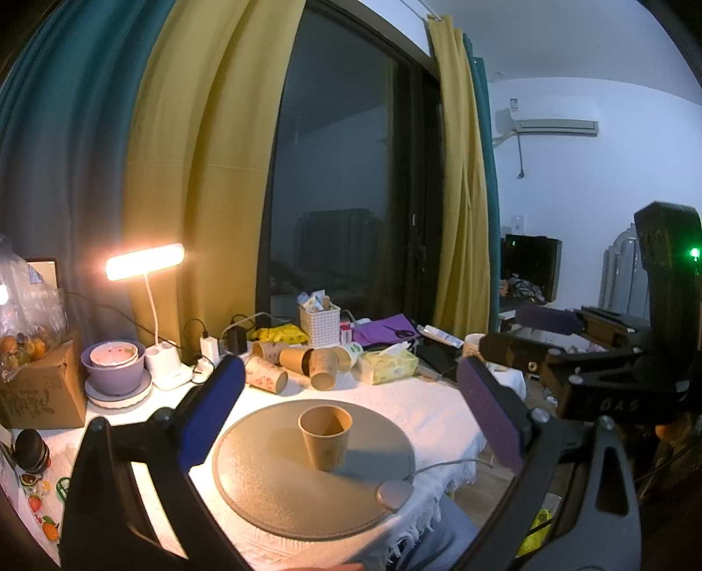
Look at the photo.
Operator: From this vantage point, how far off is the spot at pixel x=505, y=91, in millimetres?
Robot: 1686 millimetres
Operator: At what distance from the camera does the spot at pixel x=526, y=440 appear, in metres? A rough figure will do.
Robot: 0.06 metres
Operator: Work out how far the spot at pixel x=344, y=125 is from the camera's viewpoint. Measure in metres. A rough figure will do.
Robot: 0.97 metres
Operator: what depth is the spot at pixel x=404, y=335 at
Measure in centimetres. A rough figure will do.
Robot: 80 centimetres
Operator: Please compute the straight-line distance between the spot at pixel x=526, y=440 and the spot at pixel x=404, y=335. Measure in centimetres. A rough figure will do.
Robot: 75 centimetres
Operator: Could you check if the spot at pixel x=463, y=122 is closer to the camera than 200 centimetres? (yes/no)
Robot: yes
